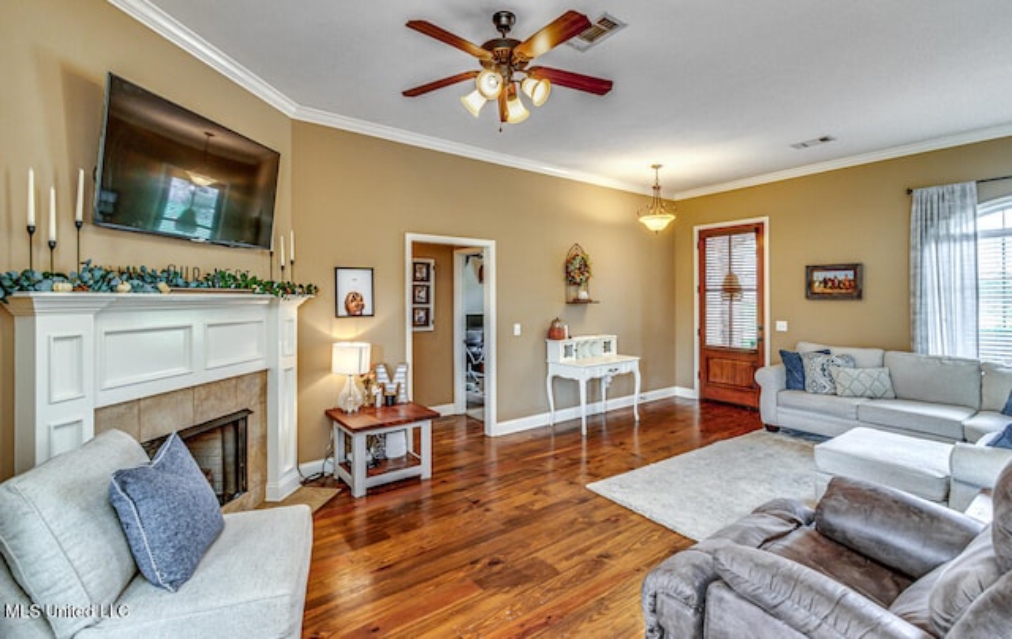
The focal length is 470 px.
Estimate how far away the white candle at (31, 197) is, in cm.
187.9
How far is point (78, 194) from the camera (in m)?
2.102
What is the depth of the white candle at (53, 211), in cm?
198.5
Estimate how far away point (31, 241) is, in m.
1.950
